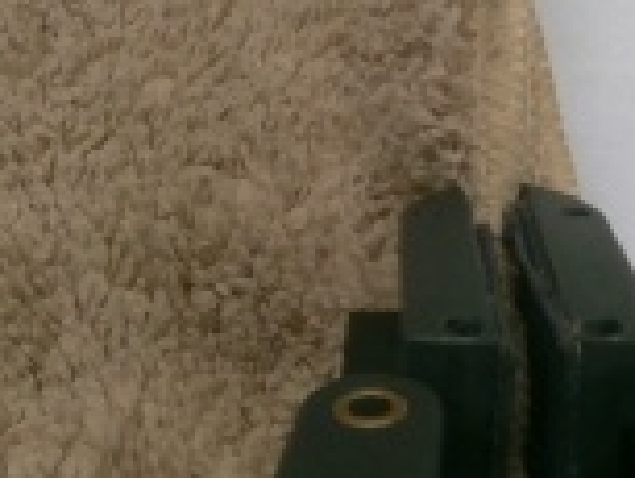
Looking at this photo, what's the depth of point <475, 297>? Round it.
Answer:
around 8 cm
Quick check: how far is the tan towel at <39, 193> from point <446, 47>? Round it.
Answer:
around 6 cm
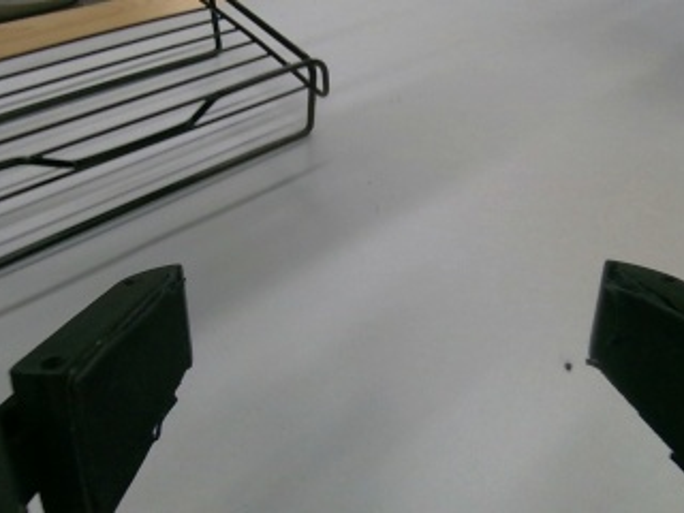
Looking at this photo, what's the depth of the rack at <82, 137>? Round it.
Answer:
around 26 cm
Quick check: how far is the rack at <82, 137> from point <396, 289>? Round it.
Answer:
around 19 cm
